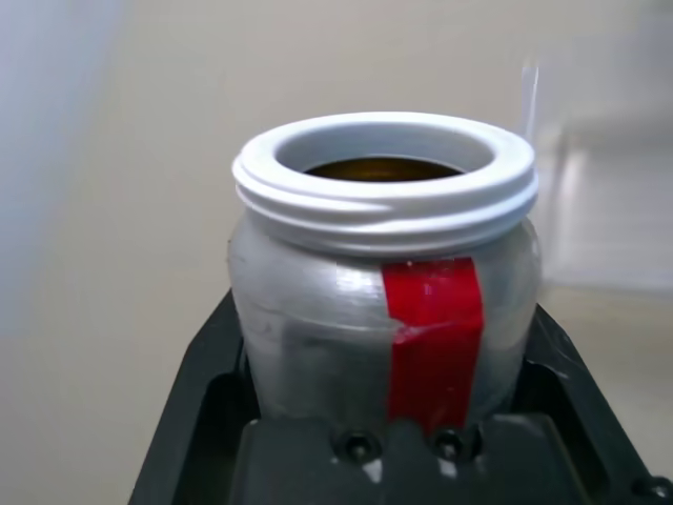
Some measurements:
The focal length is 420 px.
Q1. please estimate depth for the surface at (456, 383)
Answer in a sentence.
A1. From where the picture was taken, the surface at (456, 383) is about 0.070m away.

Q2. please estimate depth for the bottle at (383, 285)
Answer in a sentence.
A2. From where the picture was taken, the bottle at (383, 285) is about 0.066m away.

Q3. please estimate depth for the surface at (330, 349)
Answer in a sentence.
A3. From where the picture was taken, the surface at (330, 349) is about 0.068m away.

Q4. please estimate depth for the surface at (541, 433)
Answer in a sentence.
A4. From where the picture was taken, the surface at (541, 433) is about 0.060m away.

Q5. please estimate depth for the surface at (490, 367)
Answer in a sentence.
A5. From where the picture was taken, the surface at (490, 367) is about 0.071m away.

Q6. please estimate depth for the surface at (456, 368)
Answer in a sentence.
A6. From where the picture was taken, the surface at (456, 368) is about 0.069m away.

